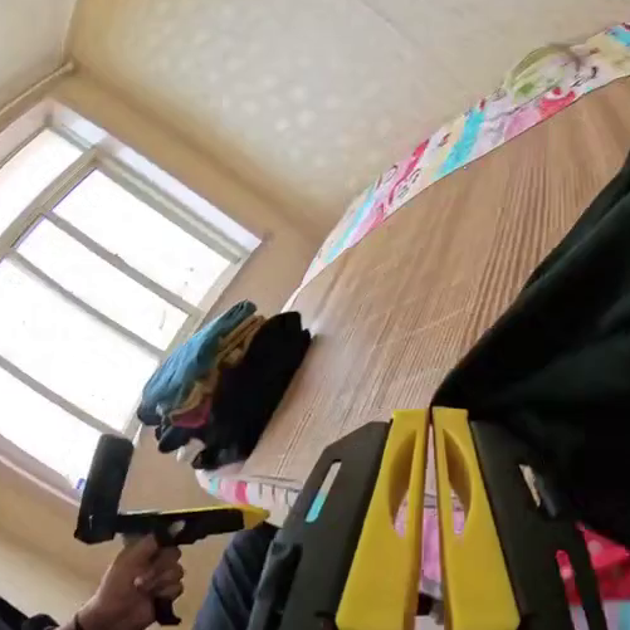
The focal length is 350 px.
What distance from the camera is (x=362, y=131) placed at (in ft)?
6.17

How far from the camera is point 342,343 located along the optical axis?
761 mm

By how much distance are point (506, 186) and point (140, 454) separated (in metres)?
1.97

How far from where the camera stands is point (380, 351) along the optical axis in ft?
1.90

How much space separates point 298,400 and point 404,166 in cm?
135.1

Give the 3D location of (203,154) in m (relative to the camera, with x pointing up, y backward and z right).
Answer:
(1.157, -2.477, -0.836)

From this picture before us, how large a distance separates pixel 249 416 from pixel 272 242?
176.2 cm

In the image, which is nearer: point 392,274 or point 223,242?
point 392,274

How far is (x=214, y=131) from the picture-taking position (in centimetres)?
230.7

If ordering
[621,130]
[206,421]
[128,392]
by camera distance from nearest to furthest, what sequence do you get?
[621,130]
[206,421]
[128,392]

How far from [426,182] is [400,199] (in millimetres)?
154

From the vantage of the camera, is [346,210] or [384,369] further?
[346,210]

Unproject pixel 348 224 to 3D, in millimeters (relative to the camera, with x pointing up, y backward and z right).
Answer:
(452, -1777, 151)

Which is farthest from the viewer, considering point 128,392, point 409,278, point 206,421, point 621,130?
point 128,392

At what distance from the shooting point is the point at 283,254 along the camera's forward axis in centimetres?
247.3

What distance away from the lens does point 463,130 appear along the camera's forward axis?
1252 millimetres

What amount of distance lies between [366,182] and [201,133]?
1211 millimetres

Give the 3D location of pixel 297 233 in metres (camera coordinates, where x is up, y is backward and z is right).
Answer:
(0.576, -2.561, -0.138)

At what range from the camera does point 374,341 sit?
24.87 inches

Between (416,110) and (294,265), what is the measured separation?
123.8 centimetres

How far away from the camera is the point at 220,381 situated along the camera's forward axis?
0.93 m

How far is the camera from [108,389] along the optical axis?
1950mm
